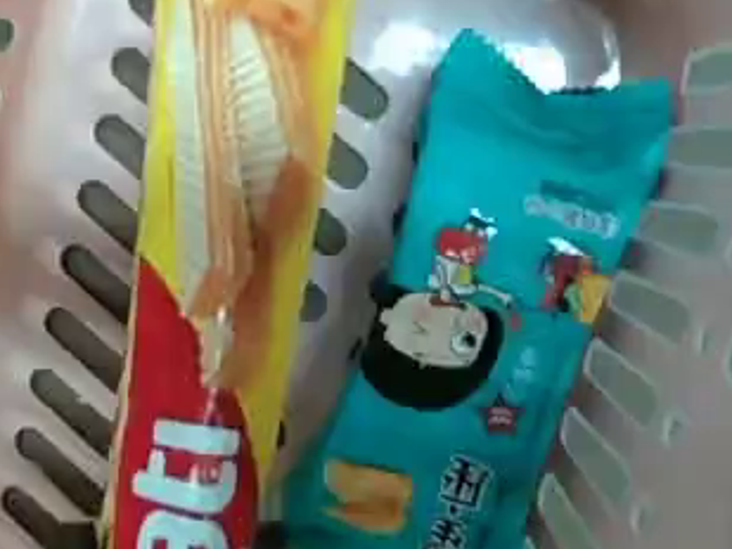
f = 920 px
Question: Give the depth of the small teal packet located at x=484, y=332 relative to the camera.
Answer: 20.9 centimetres

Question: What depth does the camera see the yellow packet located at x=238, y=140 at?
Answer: 11.7 centimetres

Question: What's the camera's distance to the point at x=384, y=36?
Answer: 23.2 centimetres

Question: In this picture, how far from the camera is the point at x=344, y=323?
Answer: 24.3 centimetres

